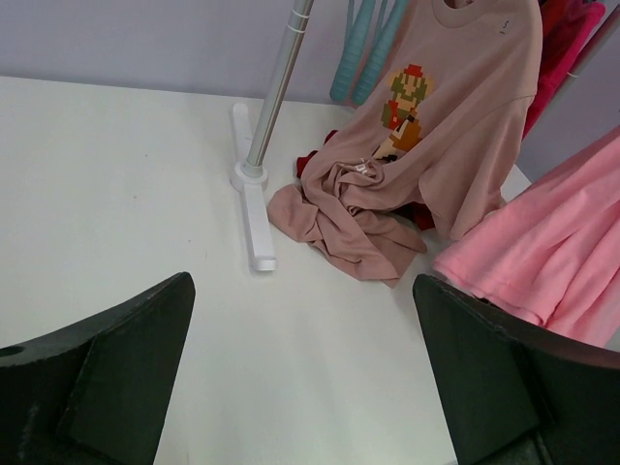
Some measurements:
Relative to the gripper, how far over to the left or right is the pink fabric @ (543, 257)?
1) right 27cm
2) left 27cm
1)
How far is the t-shirt @ (433, 138) from where the fingertips are?
1) 18cm
2) 36cm
2)
